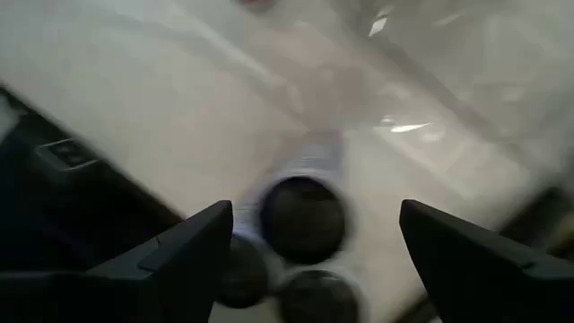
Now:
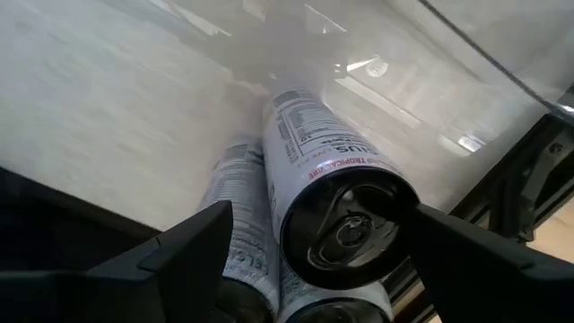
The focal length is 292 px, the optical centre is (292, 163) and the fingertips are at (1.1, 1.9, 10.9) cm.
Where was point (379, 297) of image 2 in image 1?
[356, 279]
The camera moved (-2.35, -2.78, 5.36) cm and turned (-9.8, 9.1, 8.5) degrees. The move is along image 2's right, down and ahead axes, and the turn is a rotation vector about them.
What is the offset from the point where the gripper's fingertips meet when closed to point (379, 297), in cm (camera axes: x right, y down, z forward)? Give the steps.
Match in image 1: (356, 279)
Lens distortion: small
Corrected for the turn = (356, 279) rotated by (9.8, -9.1, -8.5) degrees = (318, 216)
Parallax in y = 216 - 297 = -81 px
Pixels from centre = 216 - 163 = 53 px
Depth = (focal length * move down - pixels from centre * move ahead) / parallax = (292 * (-2.78) - 53 * 5.36) / (-81) = (-811.76 - 284.08) / (-81) = -1095.84 / (-81) = 13.5 cm
Right of the camera = (x - centre x) * depth / focal length = (379 - 292) * 13.5 / 292 = 4.0 cm
Down from the camera = (y - centre y) * depth / focal length = (297 - 163) * 13.5 / 292 = 6.2 cm
Offset = (right, down, depth) - fingertips = (4.0, 6.2, 13.5) - (1.1, 1.9, 10.9) = (2.9, 4.3, 2.6) cm
Is that point where the fingertips would close? no
